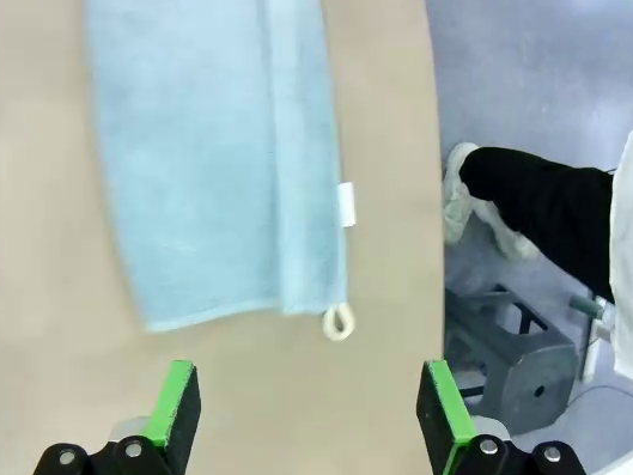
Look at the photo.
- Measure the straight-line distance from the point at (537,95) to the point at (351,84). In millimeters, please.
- Approximately 1315 millimeters.
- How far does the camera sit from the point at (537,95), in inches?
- It's about 51.5 inches away.
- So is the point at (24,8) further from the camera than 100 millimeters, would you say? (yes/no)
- Yes.
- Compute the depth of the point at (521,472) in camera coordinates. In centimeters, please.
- Around 8.9 centimeters.
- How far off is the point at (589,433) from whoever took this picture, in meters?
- Around 1.689 meters.
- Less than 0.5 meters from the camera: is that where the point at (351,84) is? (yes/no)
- Yes.
